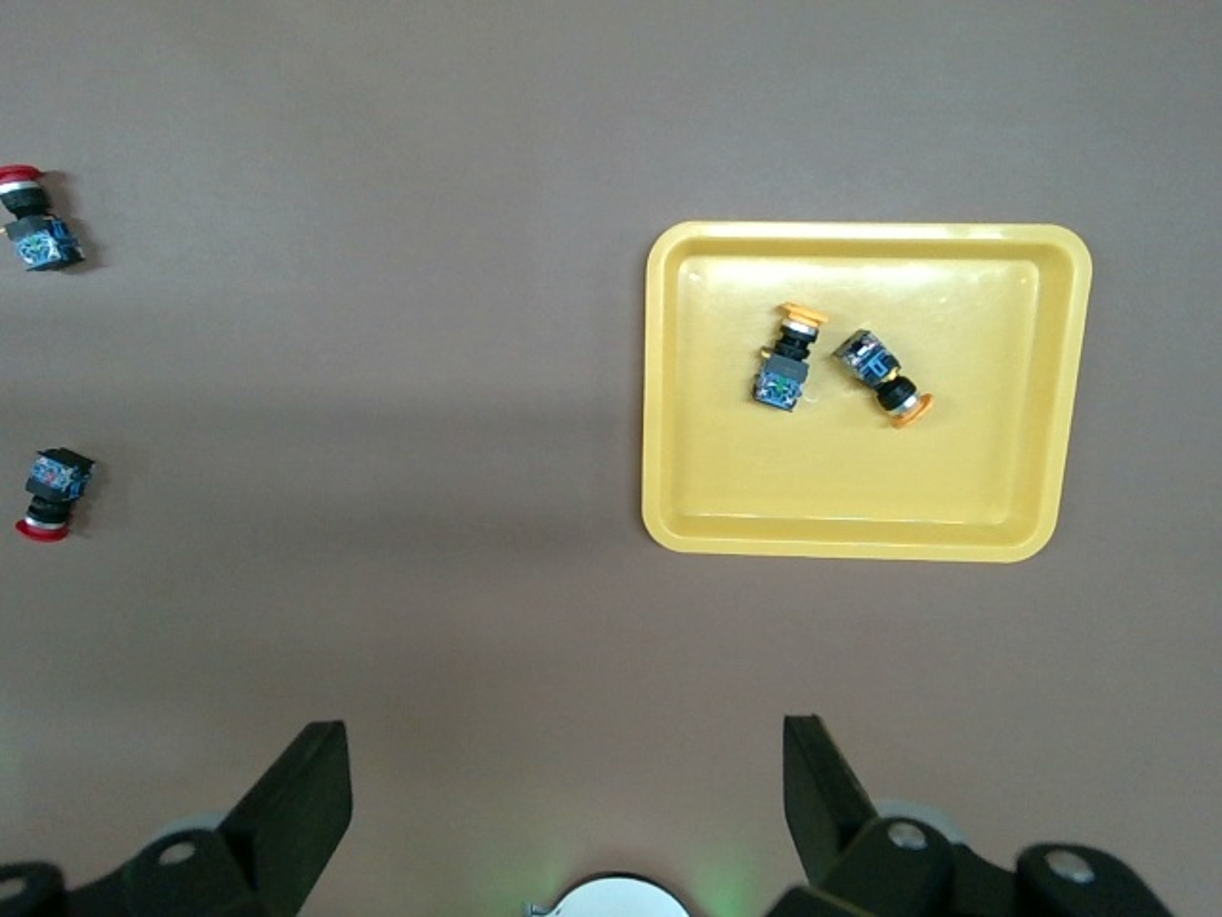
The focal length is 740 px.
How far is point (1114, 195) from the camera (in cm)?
55.3
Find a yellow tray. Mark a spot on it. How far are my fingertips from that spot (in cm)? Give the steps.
Where the fingertips would meet: pixel (567, 730), depth ≈ 16.4 cm
Yellow tray: pixel (860, 518), depth ≈ 62.3 cm
Ahead = object depth - fingertip depth = 62.3 - 16.4 = 45.9 cm
Right of the fingertips ≈ 21.7 cm
Down from the fingertips ≈ -1.2 cm
Total distance = √(ahead² + right² + down²) = √(45.9² + 21.7² + (-1.2)²) = 50.8 cm
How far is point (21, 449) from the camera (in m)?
0.667
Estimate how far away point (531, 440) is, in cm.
63.0
